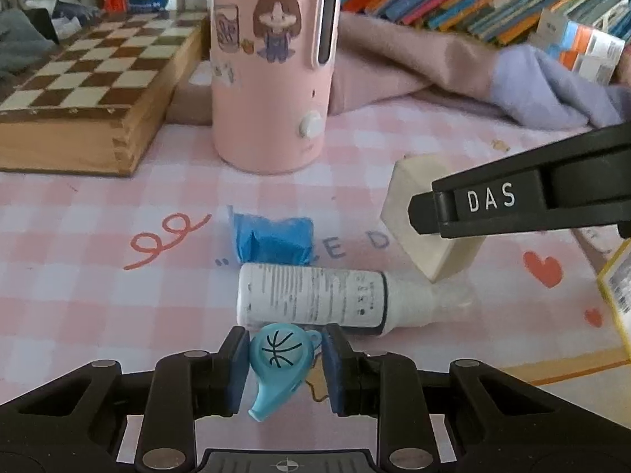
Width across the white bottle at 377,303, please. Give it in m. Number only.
0.028

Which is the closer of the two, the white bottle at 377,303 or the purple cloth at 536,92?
white bottle

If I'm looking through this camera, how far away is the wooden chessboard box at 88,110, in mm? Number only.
263

